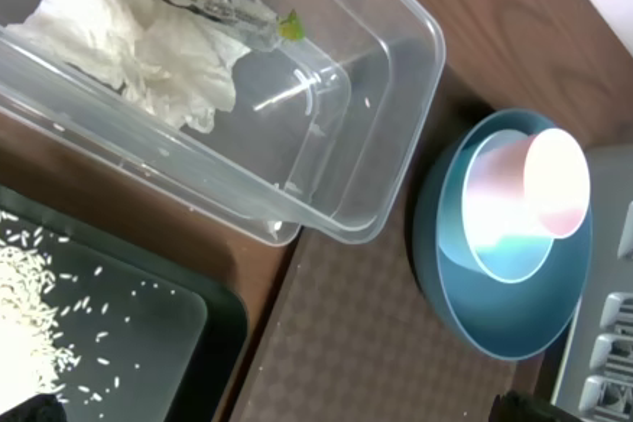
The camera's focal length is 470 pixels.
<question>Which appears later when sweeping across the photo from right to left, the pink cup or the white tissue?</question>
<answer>The white tissue</answer>
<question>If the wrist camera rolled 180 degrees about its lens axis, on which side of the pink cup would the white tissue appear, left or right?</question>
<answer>Right</answer>
